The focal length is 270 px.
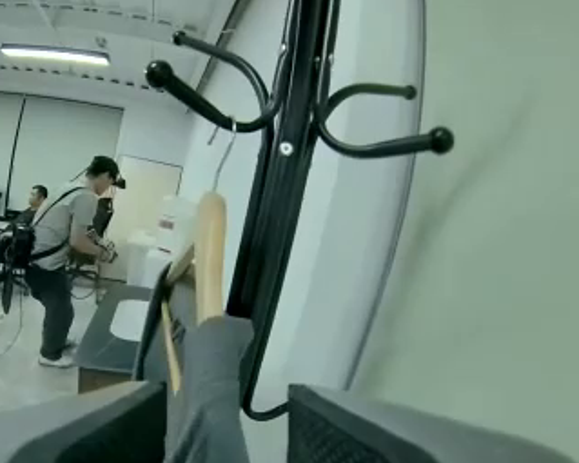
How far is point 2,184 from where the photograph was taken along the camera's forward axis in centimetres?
265.6

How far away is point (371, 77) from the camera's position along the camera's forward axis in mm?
556

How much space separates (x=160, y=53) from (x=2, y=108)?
9.120ft

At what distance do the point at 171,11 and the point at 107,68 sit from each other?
5.575ft

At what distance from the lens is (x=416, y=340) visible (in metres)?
0.495

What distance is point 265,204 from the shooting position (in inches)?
10.22

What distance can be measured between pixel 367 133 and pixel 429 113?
15.0 centimetres

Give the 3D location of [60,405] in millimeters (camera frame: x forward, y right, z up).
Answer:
(53, -64, -52)

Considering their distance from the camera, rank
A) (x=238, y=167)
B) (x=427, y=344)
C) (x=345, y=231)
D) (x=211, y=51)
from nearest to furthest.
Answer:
1. (x=211, y=51)
2. (x=427, y=344)
3. (x=345, y=231)
4. (x=238, y=167)

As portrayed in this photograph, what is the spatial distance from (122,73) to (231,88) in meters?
2.567

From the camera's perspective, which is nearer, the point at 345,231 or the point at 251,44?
the point at 345,231

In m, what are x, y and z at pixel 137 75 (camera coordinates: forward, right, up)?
(3.069, -1.961, 2.183)

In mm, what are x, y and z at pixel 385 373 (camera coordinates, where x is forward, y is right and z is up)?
(530, 207, -285)

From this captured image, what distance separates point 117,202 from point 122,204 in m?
0.079

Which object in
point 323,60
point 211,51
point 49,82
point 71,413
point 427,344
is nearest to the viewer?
point 71,413

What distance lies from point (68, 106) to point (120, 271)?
104.02 inches

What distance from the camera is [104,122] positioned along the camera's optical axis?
329.0 cm

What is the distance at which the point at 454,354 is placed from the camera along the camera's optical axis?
0.422m

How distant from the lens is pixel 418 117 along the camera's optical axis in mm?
596

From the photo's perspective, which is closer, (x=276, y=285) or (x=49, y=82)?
(x=276, y=285)

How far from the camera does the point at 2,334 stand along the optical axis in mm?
1244

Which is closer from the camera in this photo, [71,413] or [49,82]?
[71,413]

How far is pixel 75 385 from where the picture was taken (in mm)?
1197
